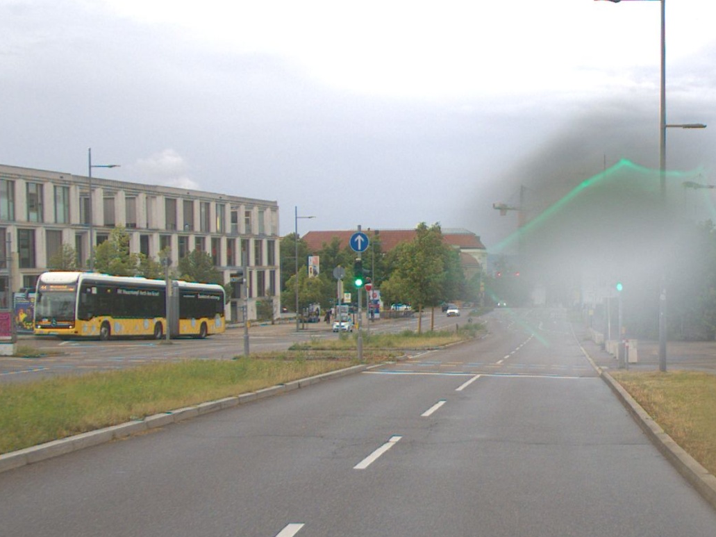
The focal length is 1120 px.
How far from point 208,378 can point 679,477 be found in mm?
12504

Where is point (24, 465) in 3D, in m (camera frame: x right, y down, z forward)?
(-3.20, 1.82, 11.22)

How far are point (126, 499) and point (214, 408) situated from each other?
842 cm

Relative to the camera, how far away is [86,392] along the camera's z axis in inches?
718

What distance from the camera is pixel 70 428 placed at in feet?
43.0

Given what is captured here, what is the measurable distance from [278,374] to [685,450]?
1266cm

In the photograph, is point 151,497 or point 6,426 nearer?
point 151,497

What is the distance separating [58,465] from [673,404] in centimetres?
1004

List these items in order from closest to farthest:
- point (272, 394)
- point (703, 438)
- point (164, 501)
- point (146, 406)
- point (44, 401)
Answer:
1. point (164, 501)
2. point (703, 438)
3. point (146, 406)
4. point (44, 401)
5. point (272, 394)

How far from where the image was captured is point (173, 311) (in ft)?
224

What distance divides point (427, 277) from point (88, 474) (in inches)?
2233

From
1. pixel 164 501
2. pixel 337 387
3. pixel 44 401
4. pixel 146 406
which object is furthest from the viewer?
pixel 337 387

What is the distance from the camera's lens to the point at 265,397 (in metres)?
19.8

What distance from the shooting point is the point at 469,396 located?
20.4m

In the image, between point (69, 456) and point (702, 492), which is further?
point (69, 456)

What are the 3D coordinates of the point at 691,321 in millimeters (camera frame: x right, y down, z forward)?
(20050, 2993, 65871)

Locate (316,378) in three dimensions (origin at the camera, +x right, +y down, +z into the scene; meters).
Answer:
(-0.90, 2.30, 24.63)

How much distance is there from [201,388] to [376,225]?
56.4ft

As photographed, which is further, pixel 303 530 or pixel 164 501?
pixel 164 501

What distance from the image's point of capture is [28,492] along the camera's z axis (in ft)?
31.8

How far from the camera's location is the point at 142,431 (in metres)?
14.2

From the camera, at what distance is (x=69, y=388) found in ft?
62.7

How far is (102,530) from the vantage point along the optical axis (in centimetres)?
797
